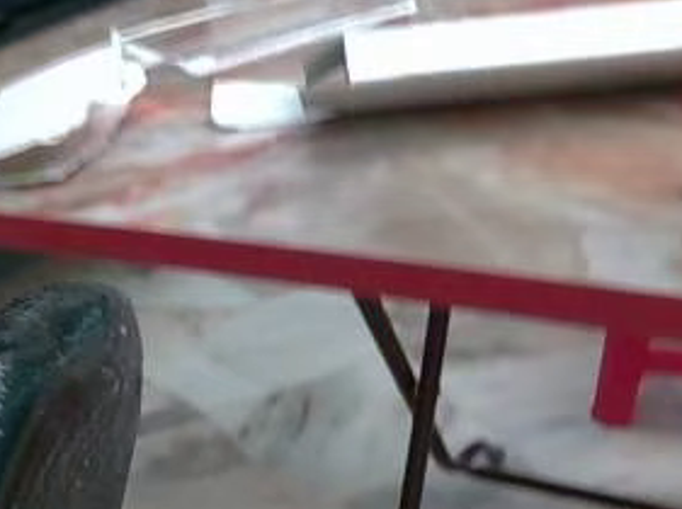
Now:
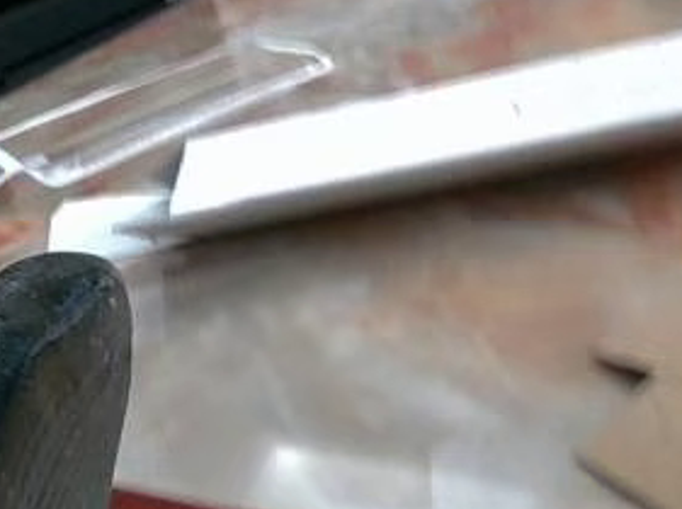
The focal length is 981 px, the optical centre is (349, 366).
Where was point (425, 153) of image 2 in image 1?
[541, 58]
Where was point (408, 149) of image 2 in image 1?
[528, 53]
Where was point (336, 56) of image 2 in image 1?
[416, 2]
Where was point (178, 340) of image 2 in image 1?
[349, 176]
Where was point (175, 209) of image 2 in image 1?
[354, 78]
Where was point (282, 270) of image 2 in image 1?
[422, 137]
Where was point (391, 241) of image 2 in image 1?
[507, 123]
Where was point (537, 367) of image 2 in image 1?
[643, 195]
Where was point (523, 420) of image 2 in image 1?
[640, 222]
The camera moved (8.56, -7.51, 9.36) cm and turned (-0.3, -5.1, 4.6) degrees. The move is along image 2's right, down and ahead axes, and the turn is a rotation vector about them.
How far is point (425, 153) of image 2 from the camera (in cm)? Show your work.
Same point in image 1: (541, 58)
Lens distortion: small
With the camera's turn undone = (541, 58) rotated by (0.3, 5.1, -4.6) degrees = (607, 28)
Disparity in x = 607 - 425 = 182 px
Pixels from centre = 607 - 349 = 258 px
Depth = (focal length * move right - pixels from centre * move ahead) / disparity = (981 * 8.56 - 258 * 9.36) / 182 = (8397.36 - 2414.88) / 182 = 5982.48 / 182 = 32.9 cm
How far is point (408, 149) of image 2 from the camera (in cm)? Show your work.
Same point in image 1: (528, 53)
Lens distortion: small
With the camera's turn undone = (528, 53) rotated by (0.3, 5.1, -4.6) degrees = (594, 24)
Disparity in x = 594 - 408 = 186 px
Pixels from centre = 594 - 349 = 245 px
Depth = (focal length * move right - pixels from centre * move ahead) / disparity = (981 * 8.56 - 245 * 9.36) / 186 = (8397.36 - 2293.2) / 186 = 6104.16 / 186 = 32.8 cm
